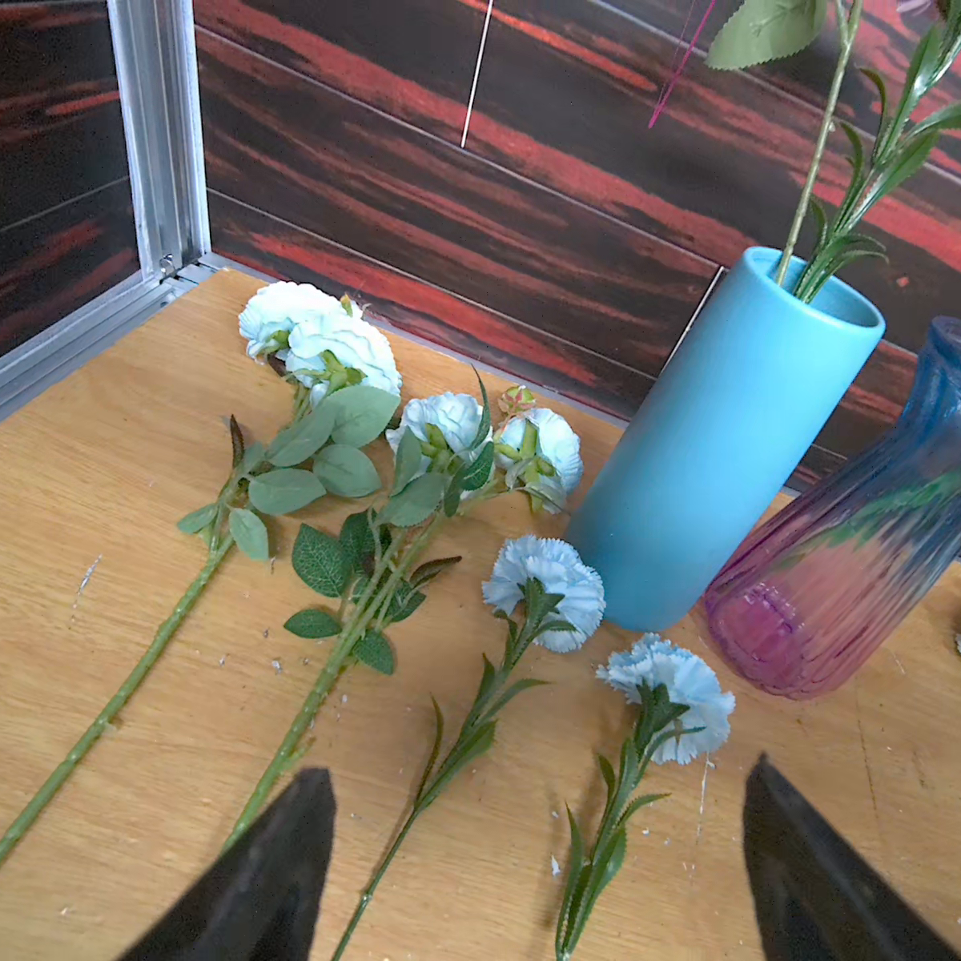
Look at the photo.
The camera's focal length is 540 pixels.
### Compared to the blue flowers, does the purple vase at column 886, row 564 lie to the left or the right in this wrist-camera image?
right

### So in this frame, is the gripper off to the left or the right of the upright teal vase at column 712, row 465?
left

